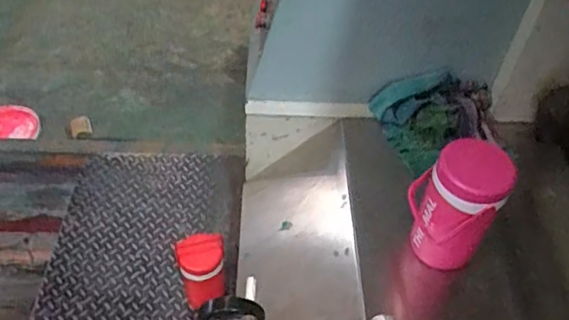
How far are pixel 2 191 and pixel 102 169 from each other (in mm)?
724

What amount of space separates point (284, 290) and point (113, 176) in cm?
119.0

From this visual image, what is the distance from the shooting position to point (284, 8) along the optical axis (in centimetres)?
108.7

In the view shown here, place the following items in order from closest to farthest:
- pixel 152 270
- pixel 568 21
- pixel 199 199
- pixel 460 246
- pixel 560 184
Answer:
1. pixel 460 246
2. pixel 568 21
3. pixel 560 184
4. pixel 152 270
5. pixel 199 199

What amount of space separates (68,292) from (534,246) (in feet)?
4.435

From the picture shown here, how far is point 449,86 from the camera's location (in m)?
1.167

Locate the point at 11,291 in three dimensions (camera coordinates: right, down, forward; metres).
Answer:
(-1.031, 0.496, 1.968)

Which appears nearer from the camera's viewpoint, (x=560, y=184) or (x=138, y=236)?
(x=560, y=184)

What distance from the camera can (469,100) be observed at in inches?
44.96

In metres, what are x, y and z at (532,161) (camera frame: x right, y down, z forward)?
(0.576, 0.004, 1.208)

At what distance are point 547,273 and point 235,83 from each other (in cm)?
194.1

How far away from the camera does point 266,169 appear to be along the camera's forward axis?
1.411m

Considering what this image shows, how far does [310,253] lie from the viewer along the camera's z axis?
43.10 inches

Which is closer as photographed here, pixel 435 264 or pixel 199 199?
pixel 435 264

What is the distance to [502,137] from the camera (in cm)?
122.5

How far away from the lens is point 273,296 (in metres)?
1.096

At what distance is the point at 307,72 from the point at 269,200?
1.118ft

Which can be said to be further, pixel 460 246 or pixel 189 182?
pixel 189 182

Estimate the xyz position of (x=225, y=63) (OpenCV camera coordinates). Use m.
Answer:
(-0.322, -0.526, 2.831)

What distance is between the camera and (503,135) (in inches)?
48.20

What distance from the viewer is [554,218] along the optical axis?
1191mm

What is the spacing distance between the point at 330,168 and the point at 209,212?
817 millimetres

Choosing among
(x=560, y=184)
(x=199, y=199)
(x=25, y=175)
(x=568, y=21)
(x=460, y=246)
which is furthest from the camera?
(x=25, y=175)
